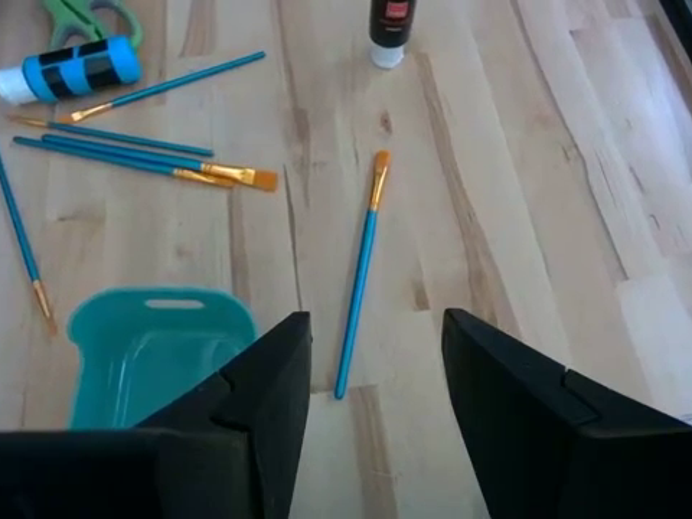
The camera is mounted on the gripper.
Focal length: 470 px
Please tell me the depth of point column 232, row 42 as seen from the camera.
approximately 396 millimeters
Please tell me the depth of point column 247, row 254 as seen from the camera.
approximately 329 millimeters
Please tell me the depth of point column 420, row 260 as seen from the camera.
approximately 333 millimeters
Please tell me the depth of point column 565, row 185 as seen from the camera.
approximately 359 millimeters
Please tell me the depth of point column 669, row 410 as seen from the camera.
approximately 302 millimeters
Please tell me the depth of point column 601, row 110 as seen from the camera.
approximately 385 millimeters
